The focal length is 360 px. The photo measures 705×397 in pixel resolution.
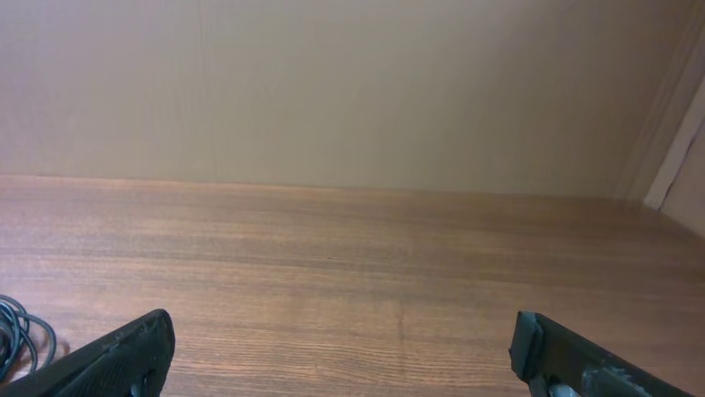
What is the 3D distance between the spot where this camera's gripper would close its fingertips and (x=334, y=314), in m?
0.28

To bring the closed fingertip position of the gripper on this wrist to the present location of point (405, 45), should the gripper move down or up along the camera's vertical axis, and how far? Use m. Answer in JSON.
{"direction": "up", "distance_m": 0.263}

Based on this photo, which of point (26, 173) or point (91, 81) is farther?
point (26, 173)

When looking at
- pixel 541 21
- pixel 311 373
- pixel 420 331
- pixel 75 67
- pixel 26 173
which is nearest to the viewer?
pixel 311 373

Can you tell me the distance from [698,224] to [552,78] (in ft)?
1.05

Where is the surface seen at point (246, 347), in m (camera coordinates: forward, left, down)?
(0.315, 0.091, 0.133)

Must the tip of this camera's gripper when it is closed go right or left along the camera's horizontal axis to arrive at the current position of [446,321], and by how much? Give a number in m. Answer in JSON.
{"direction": "right", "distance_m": 0.097}

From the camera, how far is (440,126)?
0.59 meters

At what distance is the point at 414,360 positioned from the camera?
1.021 ft

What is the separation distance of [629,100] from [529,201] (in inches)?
8.58

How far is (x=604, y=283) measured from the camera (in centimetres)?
41.8

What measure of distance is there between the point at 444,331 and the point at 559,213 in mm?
365

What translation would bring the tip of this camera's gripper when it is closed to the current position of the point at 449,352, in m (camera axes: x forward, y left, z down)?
(0.225, -0.091, 0.105)

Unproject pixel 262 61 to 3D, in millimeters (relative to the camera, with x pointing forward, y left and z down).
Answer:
(548, 133, -209)

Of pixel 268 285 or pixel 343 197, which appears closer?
pixel 268 285

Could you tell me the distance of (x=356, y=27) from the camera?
1.721 feet

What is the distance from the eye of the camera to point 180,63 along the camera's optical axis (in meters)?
0.55

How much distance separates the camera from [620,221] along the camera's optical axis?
0.57 metres

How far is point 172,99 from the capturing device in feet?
1.89

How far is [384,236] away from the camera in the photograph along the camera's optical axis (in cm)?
49.5

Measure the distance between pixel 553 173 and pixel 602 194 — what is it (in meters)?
0.11

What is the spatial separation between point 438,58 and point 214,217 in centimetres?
41.2

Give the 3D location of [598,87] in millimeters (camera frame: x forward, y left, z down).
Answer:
(560, -395, -173)

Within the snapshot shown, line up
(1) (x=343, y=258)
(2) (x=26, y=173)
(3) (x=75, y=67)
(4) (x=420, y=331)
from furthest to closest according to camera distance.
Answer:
(2) (x=26, y=173), (3) (x=75, y=67), (1) (x=343, y=258), (4) (x=420, y=331)

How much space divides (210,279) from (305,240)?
0.13 meters

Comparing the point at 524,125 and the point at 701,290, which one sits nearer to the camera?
the point at 701,290

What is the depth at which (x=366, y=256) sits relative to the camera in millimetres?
449
